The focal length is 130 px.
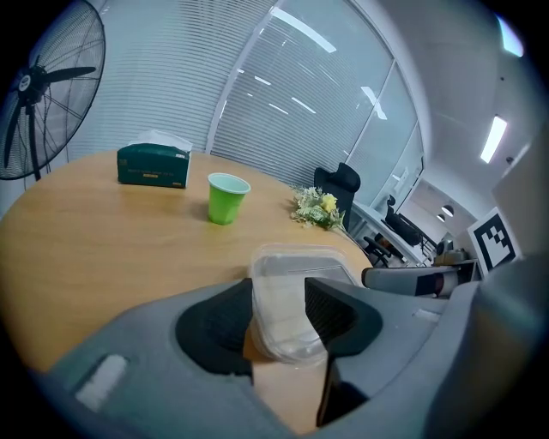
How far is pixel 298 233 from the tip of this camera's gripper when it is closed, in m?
0.21

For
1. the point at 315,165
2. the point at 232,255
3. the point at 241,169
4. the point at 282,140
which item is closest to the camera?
the point at 232,255

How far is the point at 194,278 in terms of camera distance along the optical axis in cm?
13.1

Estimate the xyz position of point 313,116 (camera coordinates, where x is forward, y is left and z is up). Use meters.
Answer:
(0.733, -0.254, 0.692)

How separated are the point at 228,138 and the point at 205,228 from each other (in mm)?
675

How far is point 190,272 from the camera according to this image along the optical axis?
134mm

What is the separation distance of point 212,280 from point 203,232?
0.277ft

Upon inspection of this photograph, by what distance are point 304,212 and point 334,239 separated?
0.13 metres

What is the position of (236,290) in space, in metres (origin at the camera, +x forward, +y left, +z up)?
(0.072, 0.024, -0.045)

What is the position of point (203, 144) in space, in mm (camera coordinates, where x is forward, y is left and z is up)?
(617, 407, 412)

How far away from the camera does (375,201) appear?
1.80 m

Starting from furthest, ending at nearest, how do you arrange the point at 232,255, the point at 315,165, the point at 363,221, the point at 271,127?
the point at 363,221, the point at 315,165, the point at 271,127, the point at 232,255

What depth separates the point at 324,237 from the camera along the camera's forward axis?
355 millimetres

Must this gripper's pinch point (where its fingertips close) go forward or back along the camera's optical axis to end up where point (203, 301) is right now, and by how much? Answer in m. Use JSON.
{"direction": "back", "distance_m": 0.056}

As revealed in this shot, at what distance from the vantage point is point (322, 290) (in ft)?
0.24

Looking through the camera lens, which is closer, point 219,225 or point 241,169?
point 219,225

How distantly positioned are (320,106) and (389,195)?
2177mm

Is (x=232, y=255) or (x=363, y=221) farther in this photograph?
(x=363, y=221)

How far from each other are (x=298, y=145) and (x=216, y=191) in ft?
2.76

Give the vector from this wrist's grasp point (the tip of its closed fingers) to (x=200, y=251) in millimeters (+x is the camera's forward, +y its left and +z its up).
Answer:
(54, 114, 5)

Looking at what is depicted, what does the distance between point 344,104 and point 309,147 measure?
18.16 inches

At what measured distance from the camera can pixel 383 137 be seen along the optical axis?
1.05 meters

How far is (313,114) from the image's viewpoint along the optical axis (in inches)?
28.58

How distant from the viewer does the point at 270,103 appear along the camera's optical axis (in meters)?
0.61

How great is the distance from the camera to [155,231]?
15.0 cm

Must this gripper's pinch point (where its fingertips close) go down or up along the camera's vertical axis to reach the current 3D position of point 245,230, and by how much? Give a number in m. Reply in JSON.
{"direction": "up", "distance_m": 0.029}

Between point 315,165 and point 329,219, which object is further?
point 315,165
